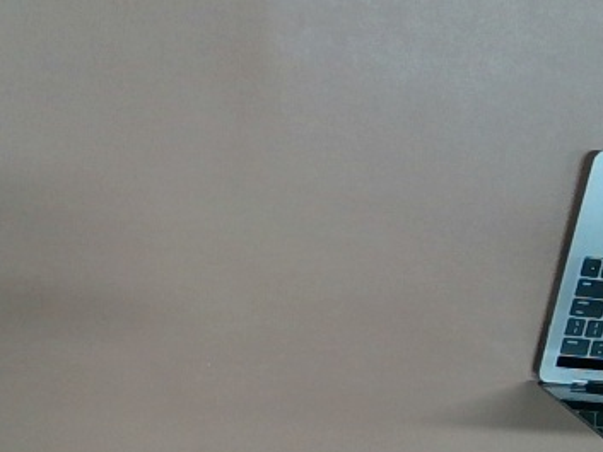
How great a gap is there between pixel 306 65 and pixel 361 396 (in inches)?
11.47

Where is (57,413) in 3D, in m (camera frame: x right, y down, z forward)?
(-0.215, 0.166, 0.557)

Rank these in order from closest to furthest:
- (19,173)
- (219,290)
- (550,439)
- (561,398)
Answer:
1. (19,173)
2. (219,290)
3. (561,398)
4. (550,439)

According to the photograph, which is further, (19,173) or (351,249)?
(351,249)

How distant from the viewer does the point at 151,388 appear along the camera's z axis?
1.853 feet

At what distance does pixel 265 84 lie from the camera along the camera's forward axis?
0.525m

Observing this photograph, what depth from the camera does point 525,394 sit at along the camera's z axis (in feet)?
2.033

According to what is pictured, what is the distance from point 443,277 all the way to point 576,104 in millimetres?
175

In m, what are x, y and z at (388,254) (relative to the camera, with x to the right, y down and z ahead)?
(0.073, 0.025, 0.571)

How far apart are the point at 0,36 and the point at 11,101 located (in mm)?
48

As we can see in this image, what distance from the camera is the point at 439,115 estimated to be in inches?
21.72

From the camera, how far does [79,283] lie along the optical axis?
0.536m

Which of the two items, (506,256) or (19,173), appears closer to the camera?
(19,173)

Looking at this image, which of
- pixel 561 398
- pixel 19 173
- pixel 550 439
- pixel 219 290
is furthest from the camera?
pixel 550 439

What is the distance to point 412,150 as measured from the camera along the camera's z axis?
554mm

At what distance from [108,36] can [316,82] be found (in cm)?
16.4

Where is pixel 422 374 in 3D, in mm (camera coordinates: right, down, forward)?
(108, 134, 600)

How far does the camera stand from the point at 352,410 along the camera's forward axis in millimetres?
597

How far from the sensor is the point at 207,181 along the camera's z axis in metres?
0.534

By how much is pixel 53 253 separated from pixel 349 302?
0.252 meters

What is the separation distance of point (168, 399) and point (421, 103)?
0.330 m

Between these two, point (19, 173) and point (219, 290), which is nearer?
point (19, 173)

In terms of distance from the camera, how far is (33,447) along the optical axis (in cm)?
56.0
